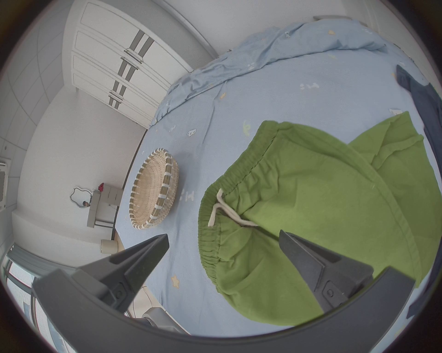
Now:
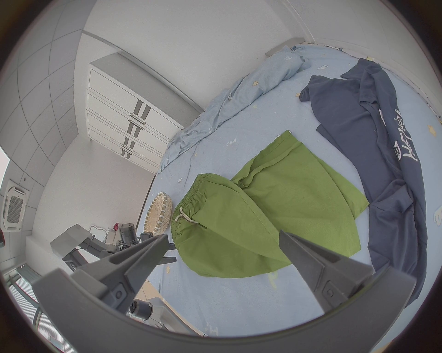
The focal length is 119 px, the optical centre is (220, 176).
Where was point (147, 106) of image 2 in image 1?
[149, 38]
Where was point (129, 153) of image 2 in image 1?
[118, 101]
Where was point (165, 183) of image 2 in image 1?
[162, 136]
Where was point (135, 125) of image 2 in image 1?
[128, 64]
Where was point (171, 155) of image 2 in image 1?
[174, 99]
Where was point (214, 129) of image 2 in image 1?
[258, 66]
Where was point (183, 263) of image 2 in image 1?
[210, 286]
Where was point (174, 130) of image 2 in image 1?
[179, 73]
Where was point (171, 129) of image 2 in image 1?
[175, 70]
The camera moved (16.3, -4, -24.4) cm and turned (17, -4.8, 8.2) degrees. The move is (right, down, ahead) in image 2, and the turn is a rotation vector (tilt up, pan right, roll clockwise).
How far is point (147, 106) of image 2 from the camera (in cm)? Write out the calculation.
Match in image 1: (149, 38)
Lens distortion: too large to triangulate
Depth by eye ≈ 111.8 cm
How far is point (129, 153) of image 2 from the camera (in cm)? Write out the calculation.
Match in image 1: (118, 101)
Lens distortion: too large to triangulate
Depth by eye ≈ 186.5 cm
